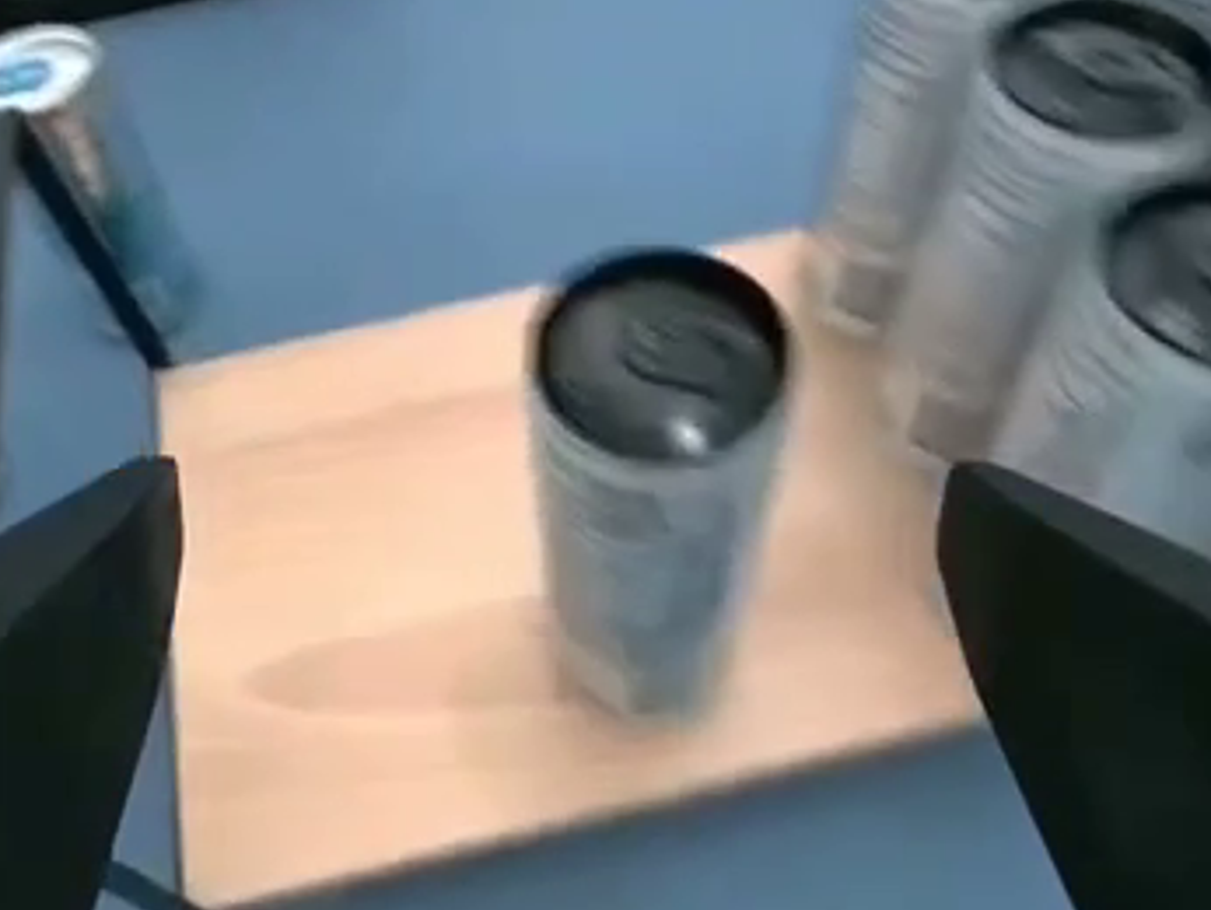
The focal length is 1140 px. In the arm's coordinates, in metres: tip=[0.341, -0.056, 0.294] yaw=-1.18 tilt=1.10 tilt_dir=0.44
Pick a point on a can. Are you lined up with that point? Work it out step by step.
Can: at (659, 474)
Going straight down, the gripper lands: below the image
Gap right in the image ≈ 0.019 m
Gap up in the image ≈ 0.067 m
Image right, in the arm's axes = (cos(yaw), sin(yaw)) = (cos(-1.18), sin(-1.18)) = (0.381, -0.925)
Image up, in the arm's axes = (-sin(yaw), cos(yaw)) = (0.925, 0.381)
Move = gap right * image right + gap up * image up = 0.019 * (0.381, -0.925) + 0.067 * (0.925, 0.381) = (0.069, 0.008) m
Goal = tip + move = (0.341, -0.056) + (0.069, 0.008) = (0.410, -0.048) m
Distance to move = sqrt(0.069^2 + 0.008^2) = 0.069 m
Lined up (within 0.02 m)? 0.069 >= 0.02, so no
